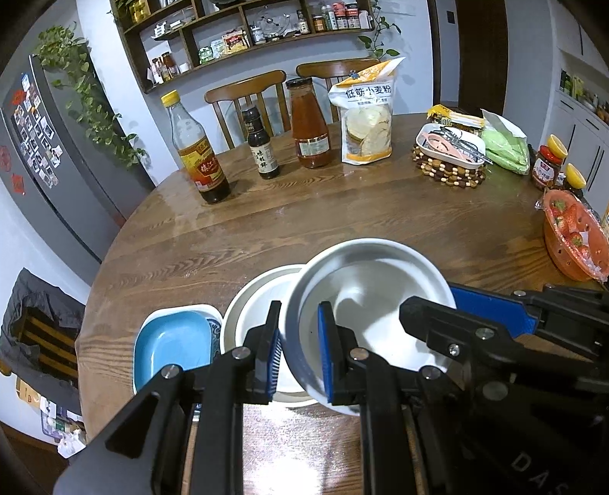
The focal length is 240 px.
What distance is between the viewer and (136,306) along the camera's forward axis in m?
0.330

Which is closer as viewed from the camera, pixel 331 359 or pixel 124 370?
pixel 331 359

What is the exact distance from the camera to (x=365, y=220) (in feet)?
1.158

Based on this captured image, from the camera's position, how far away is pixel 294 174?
471 millimetres

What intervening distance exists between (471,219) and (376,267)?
30.2 cm

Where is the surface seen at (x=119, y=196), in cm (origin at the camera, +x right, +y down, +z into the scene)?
(-105.4, -29.4, 101.0)

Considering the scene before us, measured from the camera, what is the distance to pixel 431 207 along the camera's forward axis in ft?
1.129

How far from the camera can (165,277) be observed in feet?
1.180

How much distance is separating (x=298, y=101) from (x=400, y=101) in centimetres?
133.6

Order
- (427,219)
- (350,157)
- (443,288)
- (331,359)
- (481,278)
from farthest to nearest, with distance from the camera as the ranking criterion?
(350,157) > (427,219) > (481,278) > (443,288) > (331,359)

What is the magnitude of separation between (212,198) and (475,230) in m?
0.490

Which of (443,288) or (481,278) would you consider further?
(481,278)

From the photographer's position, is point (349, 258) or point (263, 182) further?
point (263, 182)

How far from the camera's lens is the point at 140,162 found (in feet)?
3.831

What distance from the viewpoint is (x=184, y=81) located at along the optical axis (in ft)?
3.294

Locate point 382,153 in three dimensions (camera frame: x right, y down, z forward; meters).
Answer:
(0.157, -0.191, 0.433)

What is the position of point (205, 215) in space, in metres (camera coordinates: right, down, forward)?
(-0.203, -0.066, 0.448)

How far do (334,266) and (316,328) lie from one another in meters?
0.034

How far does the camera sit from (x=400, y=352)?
0.115m

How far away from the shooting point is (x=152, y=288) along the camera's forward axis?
35.0 centimetres

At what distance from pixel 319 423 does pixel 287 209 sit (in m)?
0.327

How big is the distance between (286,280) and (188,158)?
1.010 ft

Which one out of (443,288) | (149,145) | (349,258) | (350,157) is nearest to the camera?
(443,288)
